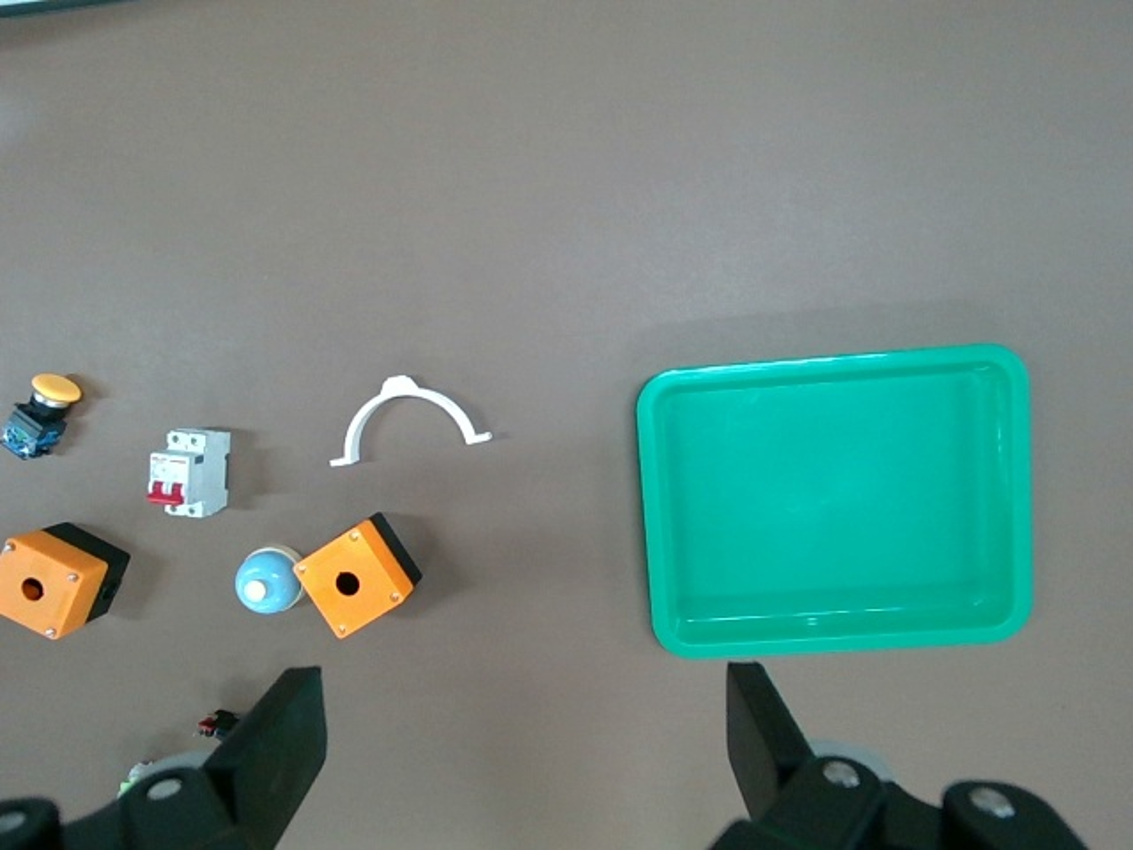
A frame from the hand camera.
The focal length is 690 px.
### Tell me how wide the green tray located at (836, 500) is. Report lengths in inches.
12.7 inches

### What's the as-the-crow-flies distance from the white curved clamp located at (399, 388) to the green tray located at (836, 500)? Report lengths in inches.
16.0 inches

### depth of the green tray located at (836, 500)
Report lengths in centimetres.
61.6 centimetres

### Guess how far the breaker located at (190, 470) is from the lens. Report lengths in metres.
0.596 metres

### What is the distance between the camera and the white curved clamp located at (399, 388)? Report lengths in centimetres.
62.1 centimetres

